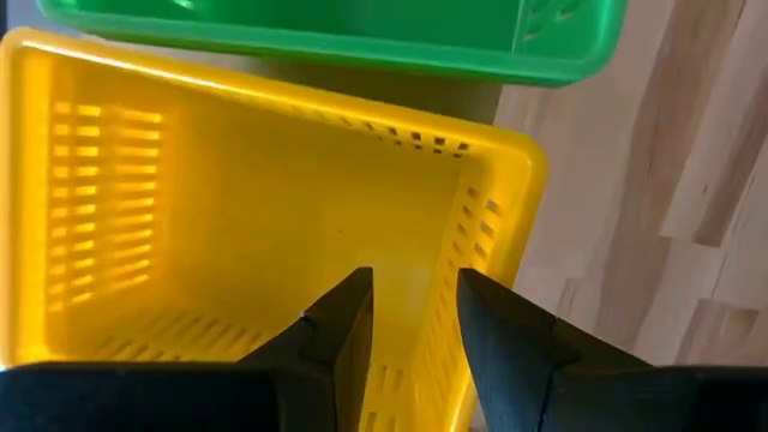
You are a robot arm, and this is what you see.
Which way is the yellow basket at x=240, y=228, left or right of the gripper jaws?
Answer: My answer: left.
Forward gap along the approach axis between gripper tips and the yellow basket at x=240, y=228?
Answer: 4.6 inches or so.
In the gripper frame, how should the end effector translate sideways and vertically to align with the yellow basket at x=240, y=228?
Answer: It's 3.8 inches to the left and 1.1 inches down.
